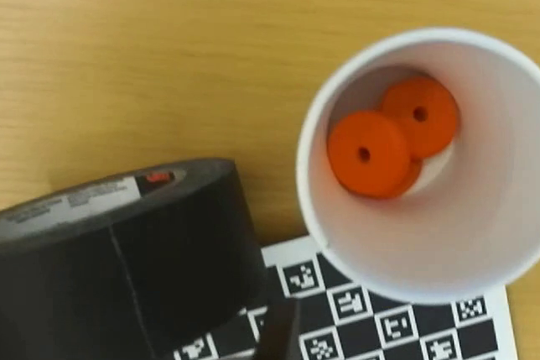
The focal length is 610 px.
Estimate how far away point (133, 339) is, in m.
0.19
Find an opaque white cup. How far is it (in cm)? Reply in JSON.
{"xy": [438, 244], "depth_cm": 23.9}
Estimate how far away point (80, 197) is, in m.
0.26
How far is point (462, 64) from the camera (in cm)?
21.8
